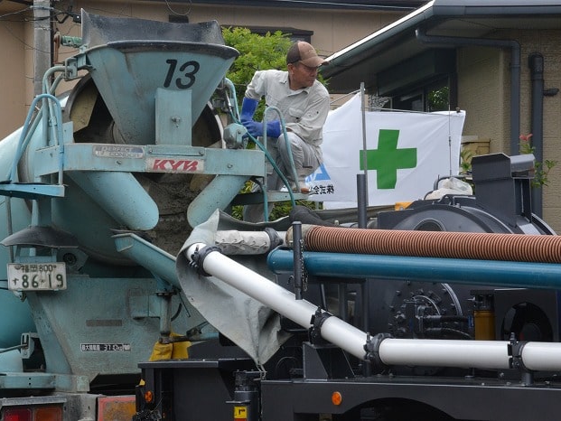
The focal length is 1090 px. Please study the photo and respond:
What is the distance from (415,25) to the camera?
12.3 metres

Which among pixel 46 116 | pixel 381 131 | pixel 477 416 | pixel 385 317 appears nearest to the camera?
pixel 477 416

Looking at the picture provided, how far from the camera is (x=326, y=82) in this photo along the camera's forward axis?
48.0 feet

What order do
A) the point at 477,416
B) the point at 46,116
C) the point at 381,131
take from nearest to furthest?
the point at 477,416 < the point at 46,116 < the point at 381,131

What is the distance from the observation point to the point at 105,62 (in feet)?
21.3

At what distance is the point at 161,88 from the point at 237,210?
1707 mm

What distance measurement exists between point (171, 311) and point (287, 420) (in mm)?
2155

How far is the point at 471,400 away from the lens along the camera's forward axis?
13.9 feet

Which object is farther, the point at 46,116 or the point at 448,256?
the point at 46,116

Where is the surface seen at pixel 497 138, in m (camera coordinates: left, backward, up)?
(-2.58, -13.00, 0.86)

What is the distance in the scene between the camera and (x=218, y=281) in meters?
5.43

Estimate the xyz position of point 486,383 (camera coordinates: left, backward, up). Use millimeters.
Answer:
(-816, -4321, -685)

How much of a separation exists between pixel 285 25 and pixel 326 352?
18635mm

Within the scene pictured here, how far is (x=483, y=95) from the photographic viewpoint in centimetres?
1338

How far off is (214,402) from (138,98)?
76.2 inches

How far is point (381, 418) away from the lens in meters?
4.81

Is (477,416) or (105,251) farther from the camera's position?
(105,251)

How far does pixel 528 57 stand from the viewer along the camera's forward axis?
1277cm

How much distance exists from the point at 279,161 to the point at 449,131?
14.2 feet

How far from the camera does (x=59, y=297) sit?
6.89m

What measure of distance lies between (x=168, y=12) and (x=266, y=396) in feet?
61.2

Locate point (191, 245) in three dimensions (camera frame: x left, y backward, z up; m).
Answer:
(0.44, -5.33, -0.17)
